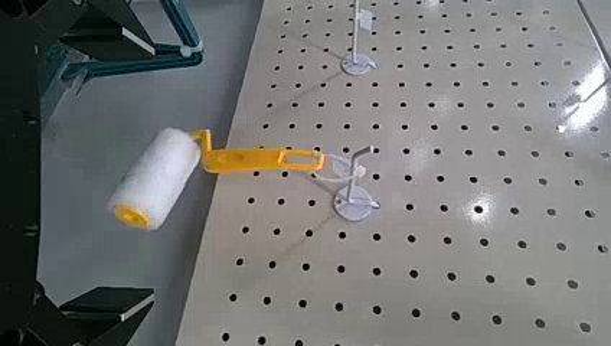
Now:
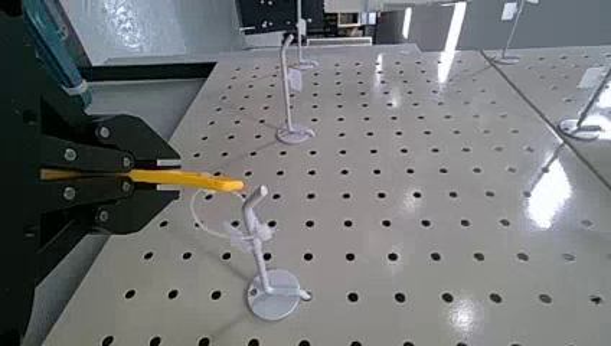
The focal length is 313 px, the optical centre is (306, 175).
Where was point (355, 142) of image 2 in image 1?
[412, 74]
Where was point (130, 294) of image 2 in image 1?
[251, 200]
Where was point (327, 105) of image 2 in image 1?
[386, 32]
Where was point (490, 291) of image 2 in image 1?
[511, 205]
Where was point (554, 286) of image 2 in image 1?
[560, 202]
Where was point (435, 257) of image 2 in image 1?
[473, 180]
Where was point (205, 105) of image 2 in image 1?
[270, 32]
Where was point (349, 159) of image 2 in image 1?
[407, 92]
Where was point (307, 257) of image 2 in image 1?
[375, 177]
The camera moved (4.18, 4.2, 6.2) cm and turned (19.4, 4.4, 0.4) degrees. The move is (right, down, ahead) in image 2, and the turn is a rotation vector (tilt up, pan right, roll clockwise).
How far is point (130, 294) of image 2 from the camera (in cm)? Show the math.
Same point in image 1: (251, 200)
Lens distortion: small
Corrected for the turn = (251, 200) rotated by (-19.4, -4.4, -0.4) degrees = (220, 316)
Parallax in x = 220 - 130 = 90 px
Pixels from centre = 220 - 306 = -86 px
Depth = (focal length * move right - pixels from centre * move ahead) / parallax = (313 * 4.18 - (-86) * 6.2) / 90 = (1308.34 - (-533.2)) / 90 = 1841.54 / 90 = 20.5 cm
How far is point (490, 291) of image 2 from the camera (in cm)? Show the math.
Same point in image 1: (511, 205)
Lens distortion: small
Corrected for the turn = (511, 205) rotated by (-19.4, -4.4, -0.4) degrees = (496, 314)
Parallax in y = 314 - 291 = 23 px
Pixels from centre = 314 - 175 = 139 px
Depth = (focal length * move down - pixels from centre * move ahead) / parallax = (313 * 4.2 - 139 * 6.2) / 23 = (1314.6 - 861.8) / 23 = 452.8 / 23 = 19.7 cm
